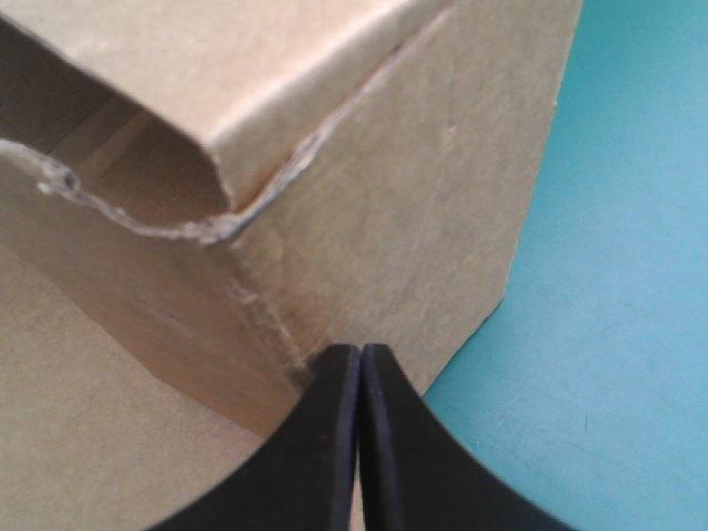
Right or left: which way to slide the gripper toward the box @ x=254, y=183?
left
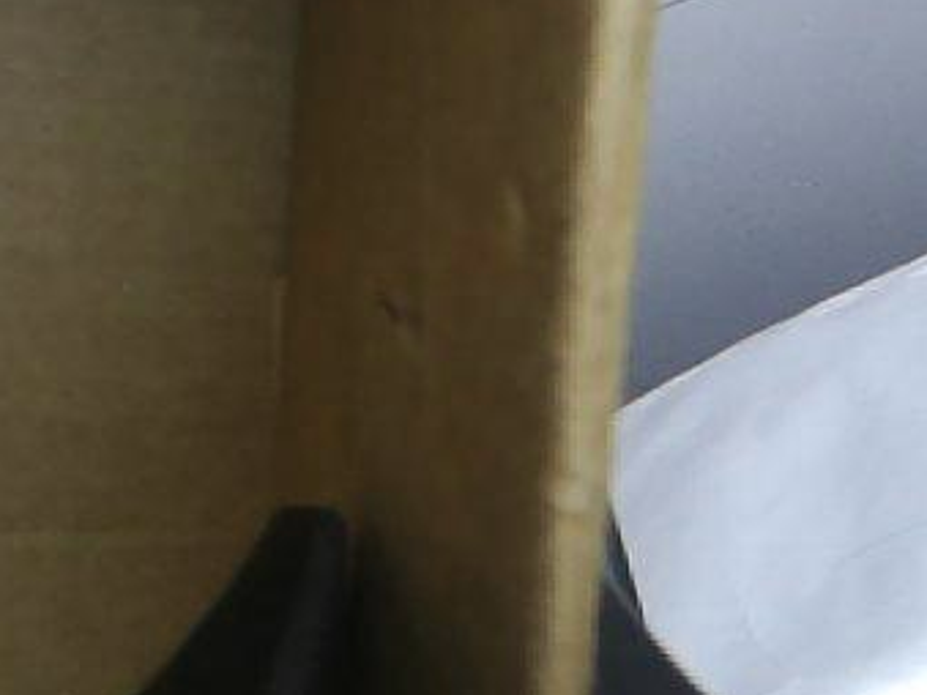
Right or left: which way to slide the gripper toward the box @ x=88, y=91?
left
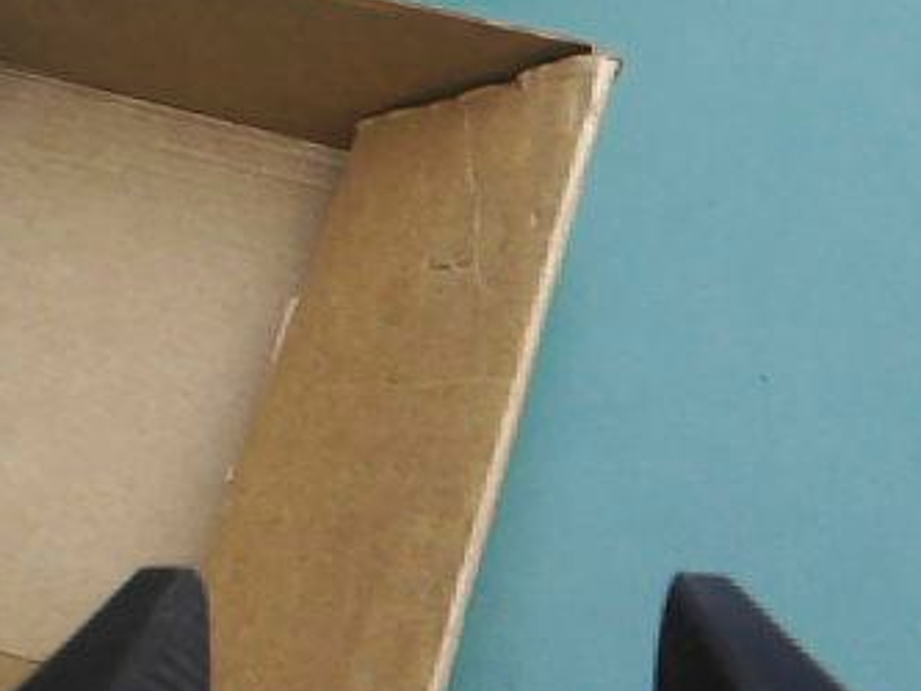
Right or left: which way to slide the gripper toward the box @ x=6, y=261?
left
